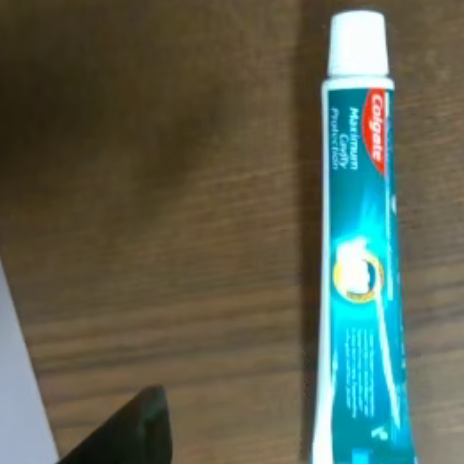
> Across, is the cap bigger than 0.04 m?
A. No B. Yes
A.
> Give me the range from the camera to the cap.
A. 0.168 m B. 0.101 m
A.
